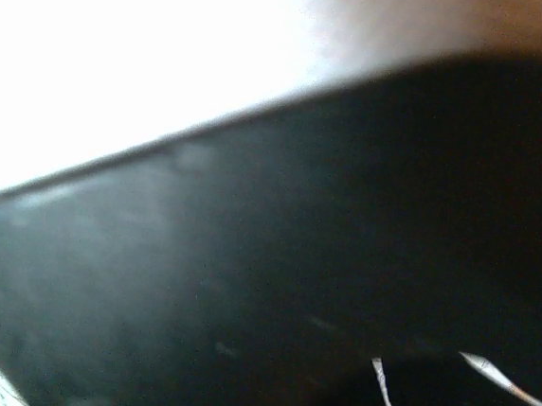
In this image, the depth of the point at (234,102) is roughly 225 mm.
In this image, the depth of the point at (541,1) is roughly 209 mm.
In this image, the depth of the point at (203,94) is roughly 226 mm.
